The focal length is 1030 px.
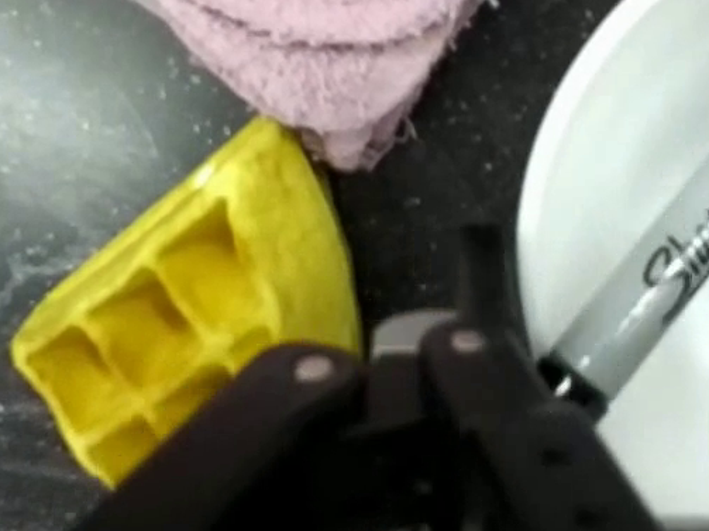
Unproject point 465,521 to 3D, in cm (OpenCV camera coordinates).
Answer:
(1.2, 2.6, 10.8)

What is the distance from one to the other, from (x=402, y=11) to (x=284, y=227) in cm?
4.8

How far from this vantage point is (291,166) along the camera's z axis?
0.203 m

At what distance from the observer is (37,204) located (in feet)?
0.838

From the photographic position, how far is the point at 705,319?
0.669 ft

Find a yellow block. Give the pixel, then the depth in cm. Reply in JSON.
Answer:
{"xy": [189, 309], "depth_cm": 20.2}

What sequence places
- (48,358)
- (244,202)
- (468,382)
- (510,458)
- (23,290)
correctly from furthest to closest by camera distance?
(23,290) > (48,358) > (244,202) > (468,382) > (510,458)

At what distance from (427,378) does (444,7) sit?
3.10 inches

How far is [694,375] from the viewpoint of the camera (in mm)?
205

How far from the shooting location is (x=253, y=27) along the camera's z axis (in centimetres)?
19.0

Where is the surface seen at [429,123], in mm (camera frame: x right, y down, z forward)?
(16, -30, 212)

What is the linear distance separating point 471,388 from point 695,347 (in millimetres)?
105

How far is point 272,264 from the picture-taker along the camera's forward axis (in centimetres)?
19.7

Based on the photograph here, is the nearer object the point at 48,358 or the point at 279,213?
the point at 279,213

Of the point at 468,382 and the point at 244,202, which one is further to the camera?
the point at 244,202

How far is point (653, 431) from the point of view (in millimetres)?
202

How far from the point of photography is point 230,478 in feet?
0.335

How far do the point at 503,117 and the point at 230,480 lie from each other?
0.123 meters
